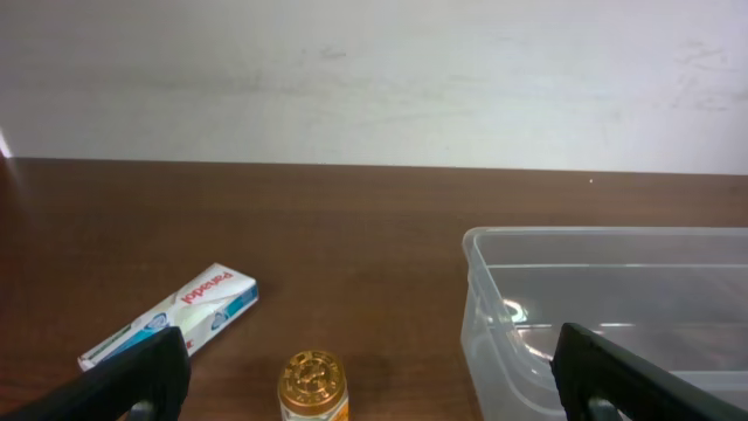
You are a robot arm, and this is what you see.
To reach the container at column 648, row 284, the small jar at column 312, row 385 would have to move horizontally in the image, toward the right.
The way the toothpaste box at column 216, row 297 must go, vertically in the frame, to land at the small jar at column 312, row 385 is down.
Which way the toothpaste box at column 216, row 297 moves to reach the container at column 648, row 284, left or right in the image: right.
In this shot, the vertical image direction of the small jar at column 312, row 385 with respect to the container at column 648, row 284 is down.
